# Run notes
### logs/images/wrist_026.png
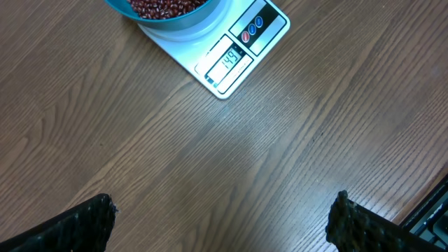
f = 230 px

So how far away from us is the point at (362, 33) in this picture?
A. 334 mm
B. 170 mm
A
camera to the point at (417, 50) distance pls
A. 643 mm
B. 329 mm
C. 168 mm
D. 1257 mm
B
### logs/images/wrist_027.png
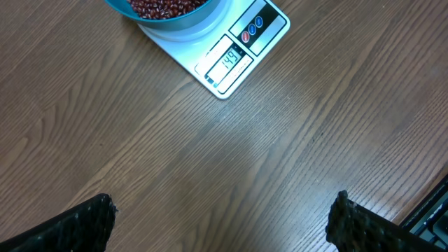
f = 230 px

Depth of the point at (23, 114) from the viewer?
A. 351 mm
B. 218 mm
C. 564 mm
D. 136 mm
A
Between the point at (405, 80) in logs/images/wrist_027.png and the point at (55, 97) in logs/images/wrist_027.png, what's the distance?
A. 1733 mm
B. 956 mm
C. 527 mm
C
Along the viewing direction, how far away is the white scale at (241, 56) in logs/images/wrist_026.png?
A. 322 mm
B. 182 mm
A
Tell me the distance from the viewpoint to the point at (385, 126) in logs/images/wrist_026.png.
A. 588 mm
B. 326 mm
B
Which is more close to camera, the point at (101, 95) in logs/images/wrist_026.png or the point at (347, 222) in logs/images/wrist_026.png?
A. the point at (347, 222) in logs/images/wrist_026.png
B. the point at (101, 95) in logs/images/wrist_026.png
A
